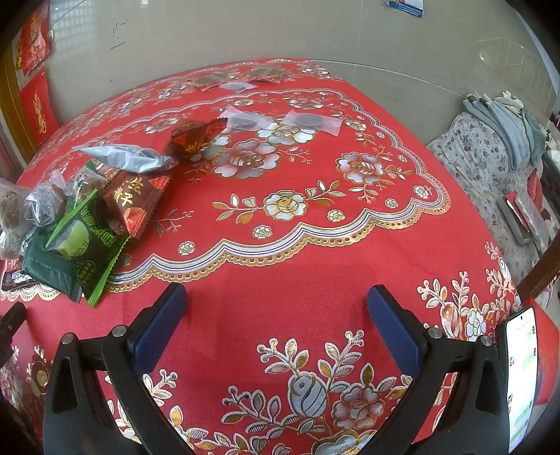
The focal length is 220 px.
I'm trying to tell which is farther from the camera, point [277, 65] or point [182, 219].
Point [277, 65]

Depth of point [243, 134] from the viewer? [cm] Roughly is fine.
21 cm

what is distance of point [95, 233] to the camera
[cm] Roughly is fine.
10 cm

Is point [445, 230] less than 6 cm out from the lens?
Nope

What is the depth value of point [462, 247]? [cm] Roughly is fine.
13 cm

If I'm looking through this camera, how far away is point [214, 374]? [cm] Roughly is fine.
9 cm

